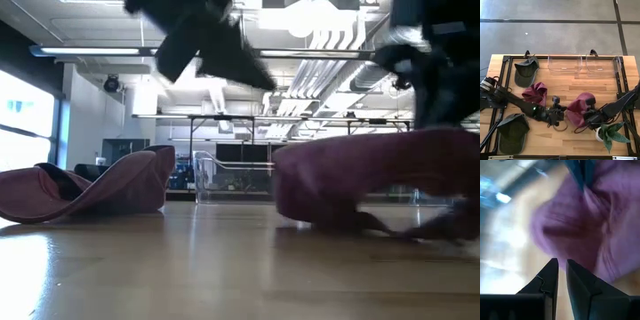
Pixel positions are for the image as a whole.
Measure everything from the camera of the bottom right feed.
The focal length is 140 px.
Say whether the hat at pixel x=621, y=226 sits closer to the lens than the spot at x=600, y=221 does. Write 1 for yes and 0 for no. 1
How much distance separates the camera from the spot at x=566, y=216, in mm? Its depth is about 238 mm.
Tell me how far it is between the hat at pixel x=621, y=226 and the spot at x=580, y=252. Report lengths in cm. Roughly 7.2 cm.
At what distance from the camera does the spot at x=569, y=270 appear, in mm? Estimated at 91 mm.
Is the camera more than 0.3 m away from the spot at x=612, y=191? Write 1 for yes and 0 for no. 0
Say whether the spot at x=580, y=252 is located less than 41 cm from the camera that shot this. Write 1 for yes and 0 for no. 1
